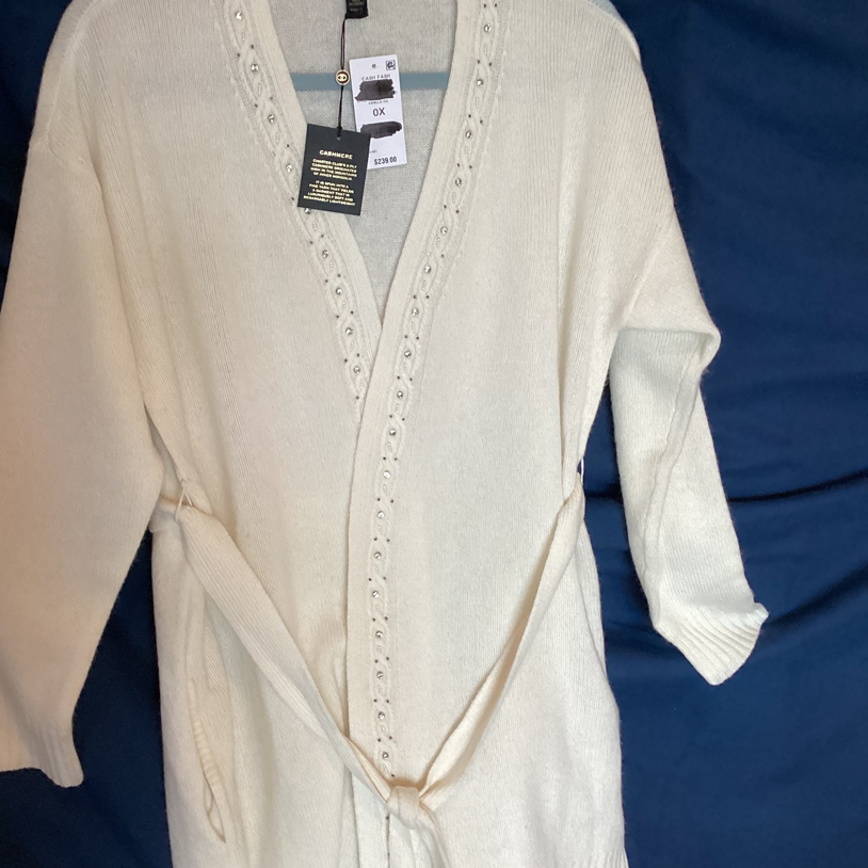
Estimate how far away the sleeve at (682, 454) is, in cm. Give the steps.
Edges: (652, 260), (724, 680)
Actual size ~ 34.1 cm
Size in the image = sqrt((724 - 652)**2 + (680 - 260)**2) = 426 px
Focal length ~ 1140 px
Distance = focal length * actual size / size in the image = 1140 * 34.1 / 426 = 91.3 cm
